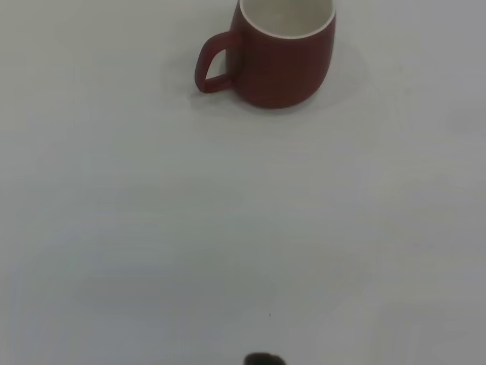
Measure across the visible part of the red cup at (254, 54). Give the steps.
Real size ≈ 11.2 cm
Endpoints: (200, 54), (331, 54)
Size in the image = 331 − 200 = 131 px
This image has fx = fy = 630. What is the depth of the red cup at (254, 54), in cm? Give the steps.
Distance = focal length × real size ÷ size in the image = 630 × 11.2 ÷ 131 = 53.9 cm
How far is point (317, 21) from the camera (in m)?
0.534
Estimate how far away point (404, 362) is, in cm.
47.1
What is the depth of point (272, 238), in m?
0.519
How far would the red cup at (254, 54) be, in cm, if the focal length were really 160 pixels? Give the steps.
Distance = focal length × real size ÷ size in the image = 160 × 11.2 ÷ 131 = 13.7 cm
